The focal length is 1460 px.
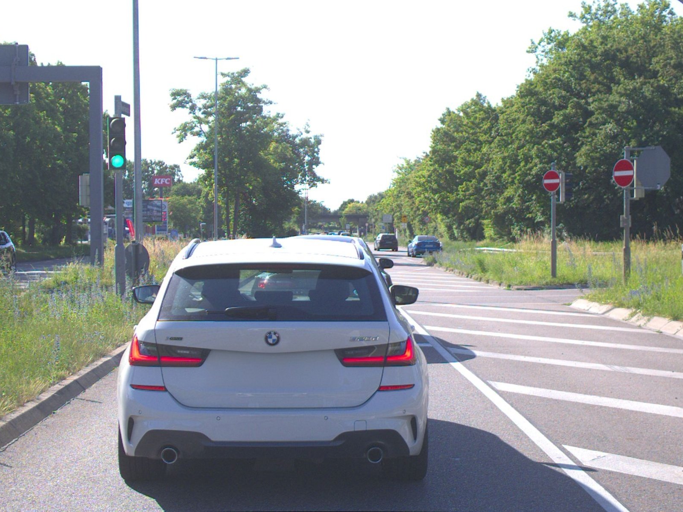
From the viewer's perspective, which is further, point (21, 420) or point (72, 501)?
point (21, 420)

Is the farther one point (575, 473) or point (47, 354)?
point (47, 354)

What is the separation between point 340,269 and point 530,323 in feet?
55.3

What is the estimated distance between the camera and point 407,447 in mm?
7684

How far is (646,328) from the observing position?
22960 millimetres

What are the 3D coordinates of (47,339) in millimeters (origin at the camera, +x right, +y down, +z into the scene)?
(-3135, 890, 15552)

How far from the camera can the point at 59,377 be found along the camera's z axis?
44.0 ft

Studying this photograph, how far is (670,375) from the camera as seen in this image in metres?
15.7

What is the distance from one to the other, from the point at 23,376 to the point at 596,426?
4.81 metres

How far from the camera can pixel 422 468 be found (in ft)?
26.8

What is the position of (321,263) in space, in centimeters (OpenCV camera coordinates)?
(-11, 4, 825)

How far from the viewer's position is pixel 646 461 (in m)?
9.76

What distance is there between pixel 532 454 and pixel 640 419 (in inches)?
92.3

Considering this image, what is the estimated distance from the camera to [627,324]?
24164 millimetres

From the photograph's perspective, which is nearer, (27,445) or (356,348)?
(356,348)

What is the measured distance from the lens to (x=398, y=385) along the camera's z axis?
7.76m

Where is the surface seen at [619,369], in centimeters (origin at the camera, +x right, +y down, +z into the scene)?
(310, 126, 1633)

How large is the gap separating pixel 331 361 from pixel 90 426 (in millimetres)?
4005

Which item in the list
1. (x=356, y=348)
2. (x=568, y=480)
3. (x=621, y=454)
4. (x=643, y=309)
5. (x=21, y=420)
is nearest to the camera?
(x=356, y=348)

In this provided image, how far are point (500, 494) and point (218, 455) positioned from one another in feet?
6.11

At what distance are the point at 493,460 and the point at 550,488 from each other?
102 centimetres

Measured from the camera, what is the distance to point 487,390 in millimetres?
13879

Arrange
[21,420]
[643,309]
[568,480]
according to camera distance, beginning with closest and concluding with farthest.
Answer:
[568,480], [21,420], [643,309]
